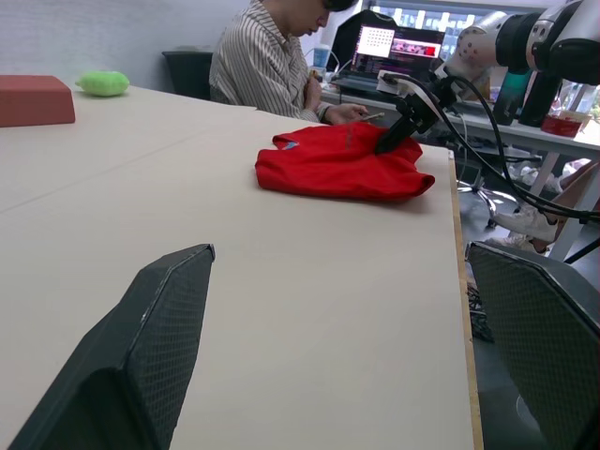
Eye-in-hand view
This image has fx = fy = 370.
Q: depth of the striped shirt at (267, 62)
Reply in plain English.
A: The striped shirt at (267, 62) is at a depth of 38.9 in.
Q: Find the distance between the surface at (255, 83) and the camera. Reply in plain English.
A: Looking through the camera, the surface at (255, 83) is about 39.8 in away.
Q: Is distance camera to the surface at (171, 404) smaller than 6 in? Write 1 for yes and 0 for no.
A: 1
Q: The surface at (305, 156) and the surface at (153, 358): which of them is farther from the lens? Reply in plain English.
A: Comparing the surface at (153, 358) and the surface at (305, 156), the more distant object is the surface at (305, 156).
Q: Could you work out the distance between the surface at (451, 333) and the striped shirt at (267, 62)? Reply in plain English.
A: The vector from the surface at (451, 333) to the striped shirt at (267, 62) has a length of 35.9 in.
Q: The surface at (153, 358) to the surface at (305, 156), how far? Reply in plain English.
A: The surface at (153, 358) and the surface at (305, 156) are 17.7 in apart.
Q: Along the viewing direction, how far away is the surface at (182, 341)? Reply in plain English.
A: From where the picture was taken, the surface at (182, 341) is about 3.0 in away.
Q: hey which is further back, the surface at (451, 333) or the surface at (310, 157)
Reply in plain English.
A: Of the pair the surface at (451, 333) and the surface at (310, 157), the one farther out is the surface at (310, 157).
